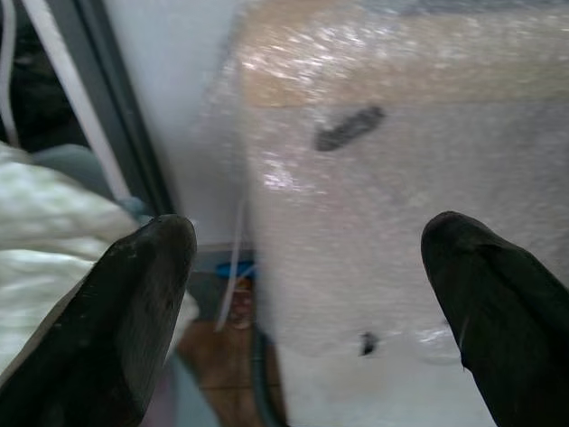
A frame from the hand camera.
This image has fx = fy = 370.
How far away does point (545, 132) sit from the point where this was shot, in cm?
24.9 cm
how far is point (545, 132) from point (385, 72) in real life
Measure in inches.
4.7 in
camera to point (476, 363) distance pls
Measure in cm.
7.7 cm
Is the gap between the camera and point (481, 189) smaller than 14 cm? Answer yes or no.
no
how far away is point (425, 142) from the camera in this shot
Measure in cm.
26.1 cm
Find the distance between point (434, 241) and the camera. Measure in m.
0.095 m
